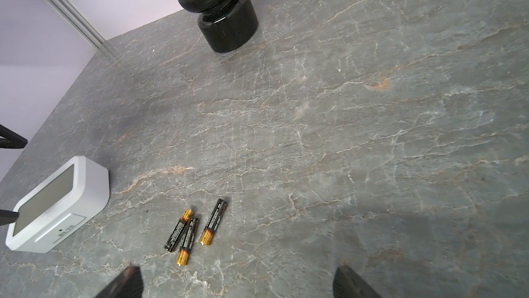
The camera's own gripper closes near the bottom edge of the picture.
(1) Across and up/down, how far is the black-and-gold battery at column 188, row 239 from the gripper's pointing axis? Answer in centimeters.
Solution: left: 4.9 centimeters / down: 8.7 centimeters
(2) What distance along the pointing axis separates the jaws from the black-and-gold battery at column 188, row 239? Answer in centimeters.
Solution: 10.4 centimeters
